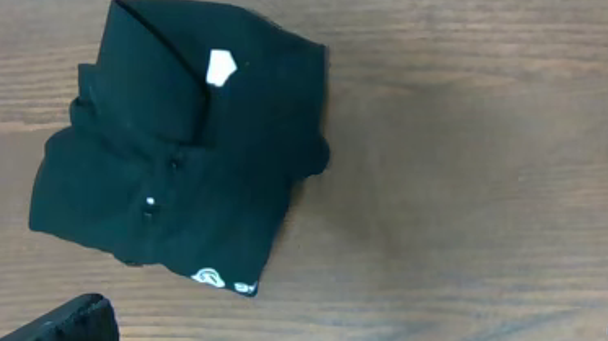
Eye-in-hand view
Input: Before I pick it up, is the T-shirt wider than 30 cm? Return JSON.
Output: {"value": false}
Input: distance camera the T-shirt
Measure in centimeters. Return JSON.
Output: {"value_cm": 37.6}
